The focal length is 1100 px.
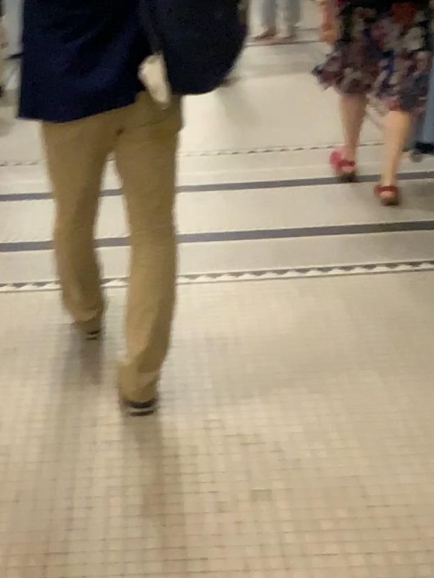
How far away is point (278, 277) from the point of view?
13.0 ft

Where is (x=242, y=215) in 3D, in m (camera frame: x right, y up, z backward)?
(0.10, 0.30, -4.58)

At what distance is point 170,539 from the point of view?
2477 mm

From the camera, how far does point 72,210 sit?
308cm

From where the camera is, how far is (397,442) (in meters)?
2.86

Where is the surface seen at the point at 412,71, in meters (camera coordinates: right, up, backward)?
(0.80, 0.89, -4.58)

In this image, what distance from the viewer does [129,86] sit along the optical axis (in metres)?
2.82

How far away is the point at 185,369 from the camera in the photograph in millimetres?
3262

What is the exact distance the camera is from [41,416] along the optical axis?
119 inches

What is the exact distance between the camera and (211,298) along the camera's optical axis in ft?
12.4

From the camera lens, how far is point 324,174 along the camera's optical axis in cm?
504
